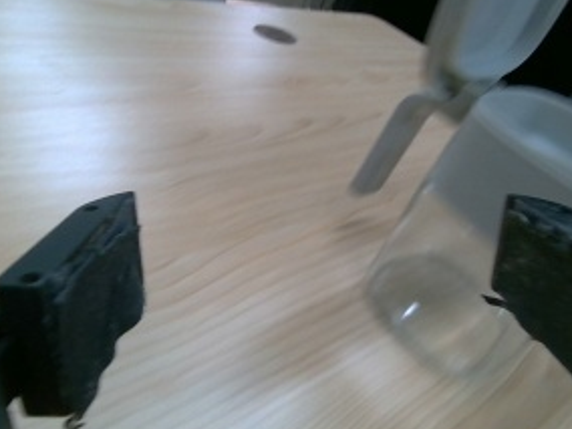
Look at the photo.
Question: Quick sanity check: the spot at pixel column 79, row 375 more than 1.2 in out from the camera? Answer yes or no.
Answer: yes

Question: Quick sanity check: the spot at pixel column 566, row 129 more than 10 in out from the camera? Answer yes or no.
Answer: no

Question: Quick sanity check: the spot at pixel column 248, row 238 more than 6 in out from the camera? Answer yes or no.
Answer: yes

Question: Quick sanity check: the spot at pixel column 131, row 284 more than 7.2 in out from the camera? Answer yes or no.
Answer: no

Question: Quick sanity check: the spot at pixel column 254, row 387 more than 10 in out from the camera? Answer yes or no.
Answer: no

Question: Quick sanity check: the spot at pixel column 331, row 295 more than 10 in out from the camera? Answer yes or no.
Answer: no

